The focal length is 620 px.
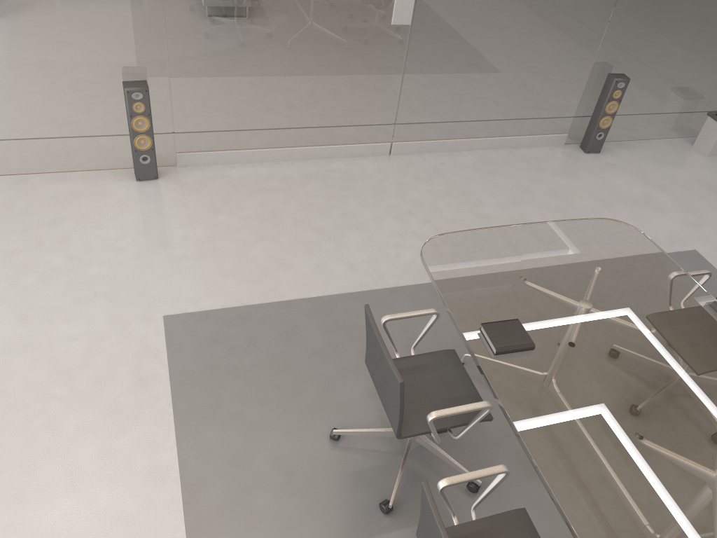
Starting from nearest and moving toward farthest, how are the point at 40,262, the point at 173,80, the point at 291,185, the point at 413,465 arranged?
the point at 413,465, the point at 40,262, the point at 173,80, the point at 291,185

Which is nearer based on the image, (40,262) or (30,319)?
(30,319)

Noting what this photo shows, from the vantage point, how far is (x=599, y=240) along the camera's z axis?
10.8 feet

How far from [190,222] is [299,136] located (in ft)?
3.83

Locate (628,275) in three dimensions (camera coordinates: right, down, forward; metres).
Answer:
(1.34, 0.03, 3.07)

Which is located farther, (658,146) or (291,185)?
(658,146)

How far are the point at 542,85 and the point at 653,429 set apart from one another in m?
3.56

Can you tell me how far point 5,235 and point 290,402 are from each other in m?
2.17

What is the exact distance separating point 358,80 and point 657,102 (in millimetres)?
2952

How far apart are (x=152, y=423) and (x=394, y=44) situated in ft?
10.2

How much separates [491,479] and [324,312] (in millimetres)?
1326

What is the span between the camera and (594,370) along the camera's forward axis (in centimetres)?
255

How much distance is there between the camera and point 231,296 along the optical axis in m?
3.67

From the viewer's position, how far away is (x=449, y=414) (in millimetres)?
2394

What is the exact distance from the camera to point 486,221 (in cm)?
459

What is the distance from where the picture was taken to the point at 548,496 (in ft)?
9.51

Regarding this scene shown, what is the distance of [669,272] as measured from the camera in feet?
10.3

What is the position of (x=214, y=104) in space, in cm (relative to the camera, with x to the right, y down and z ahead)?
(-103, -118, 443)

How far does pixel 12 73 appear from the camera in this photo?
154 inches

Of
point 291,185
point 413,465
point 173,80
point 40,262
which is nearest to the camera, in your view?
point 413,465

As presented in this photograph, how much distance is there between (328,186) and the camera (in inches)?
185

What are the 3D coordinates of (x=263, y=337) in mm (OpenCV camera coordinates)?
(-527, 379, 3449)

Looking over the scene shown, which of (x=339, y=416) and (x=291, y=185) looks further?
(x=291, y=185)
